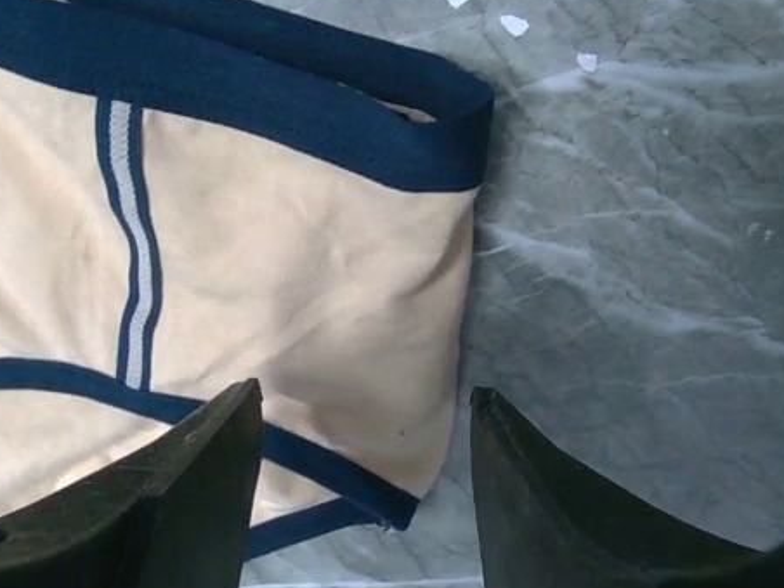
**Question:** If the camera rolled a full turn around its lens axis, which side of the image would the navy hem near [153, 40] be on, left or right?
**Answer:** left

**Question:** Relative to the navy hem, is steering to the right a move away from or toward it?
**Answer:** away from

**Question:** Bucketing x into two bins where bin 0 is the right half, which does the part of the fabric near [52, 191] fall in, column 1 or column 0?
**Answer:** column 1

